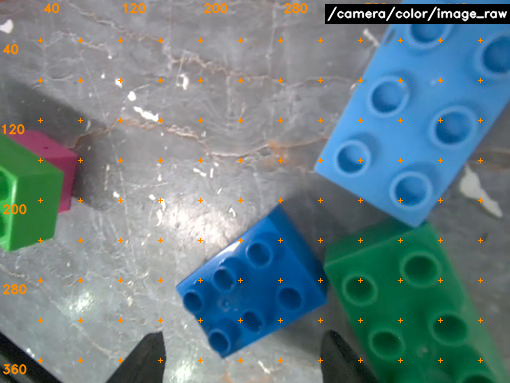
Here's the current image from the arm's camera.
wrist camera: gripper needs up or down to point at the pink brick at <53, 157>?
up
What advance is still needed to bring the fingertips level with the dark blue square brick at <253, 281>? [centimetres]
0.8 cm
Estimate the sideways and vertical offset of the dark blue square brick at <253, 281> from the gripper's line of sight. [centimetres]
right 0.4 cm, up 2.1 cm
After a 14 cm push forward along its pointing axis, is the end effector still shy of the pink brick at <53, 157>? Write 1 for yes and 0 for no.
0
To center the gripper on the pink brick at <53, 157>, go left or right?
left
